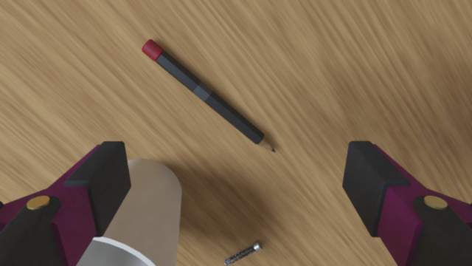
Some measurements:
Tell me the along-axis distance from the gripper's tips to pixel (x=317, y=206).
4.6 inches

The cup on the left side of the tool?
Yes

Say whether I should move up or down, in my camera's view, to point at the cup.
Down

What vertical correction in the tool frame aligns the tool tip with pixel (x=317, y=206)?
Down by 4.1 inches

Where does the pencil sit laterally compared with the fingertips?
Left by 0.9 inches

